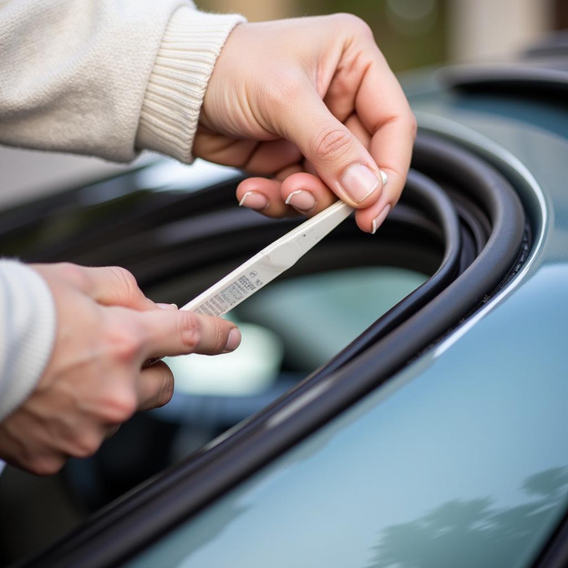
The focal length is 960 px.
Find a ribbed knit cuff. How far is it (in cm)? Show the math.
Location: (181, 80)
Opposite edges: (157, 151), (204, 13)
Size in the image = √((204 − 157)² + (151 − 13)²) = 146 px
Actual size ≈ 7.9 cm
Depth = focal length × actual size / size in the image = 960 × 7.9 / 146 = 51.9 cm
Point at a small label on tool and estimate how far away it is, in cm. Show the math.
Location: (231, 295)
Opposite edges: (197, 313), (258, 278)
Size in the image = √((258 − 197)² + (313 − 278)²) = 70 px
Actual size ≈ 3.3 cm
Depth = focal length × actual size / size in the image = 960 × 3.3 / 70 = 45.3 cm
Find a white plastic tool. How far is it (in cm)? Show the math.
Location: (268, 264)
Opposite edges: (145, 364), (385, 177)
Size in the image = √((385 − 145)² + (364 − 177)²) = 304 px
Actual size ≈ 14.4 cm
Depth = focal length × actual size / size in the image = 960 × 14.4 / 304 = 45.5 cm
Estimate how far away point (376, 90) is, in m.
0.516
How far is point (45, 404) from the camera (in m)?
0.388
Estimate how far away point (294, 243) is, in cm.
45.6
